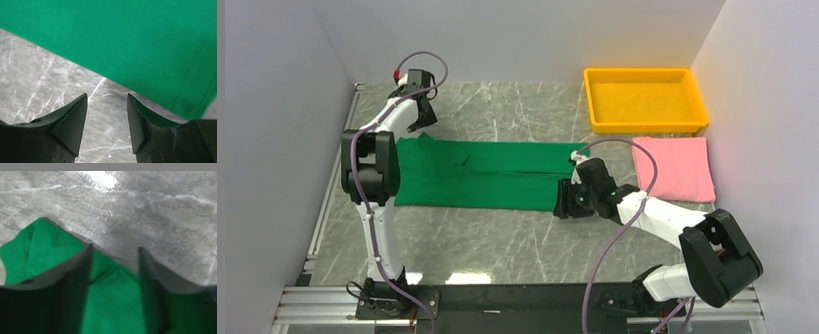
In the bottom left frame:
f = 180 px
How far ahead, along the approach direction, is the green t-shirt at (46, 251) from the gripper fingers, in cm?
1.0 cm
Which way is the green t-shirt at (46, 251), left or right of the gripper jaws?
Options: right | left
left
